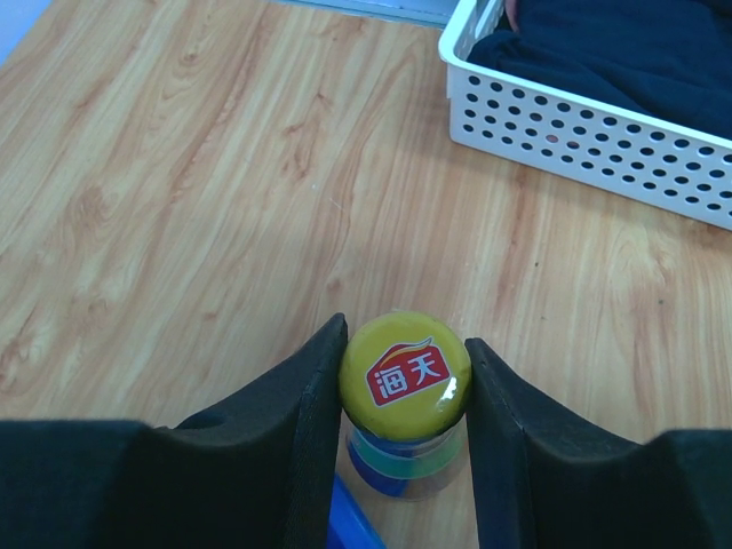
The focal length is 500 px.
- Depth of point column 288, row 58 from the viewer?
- 43 centimeters
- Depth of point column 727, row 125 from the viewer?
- 27 centimeters
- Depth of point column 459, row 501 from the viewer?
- 27 centimeters
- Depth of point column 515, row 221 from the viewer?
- 35 centimeters
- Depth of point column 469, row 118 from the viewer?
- 35 centimeters
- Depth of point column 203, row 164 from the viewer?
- 39 centimeters
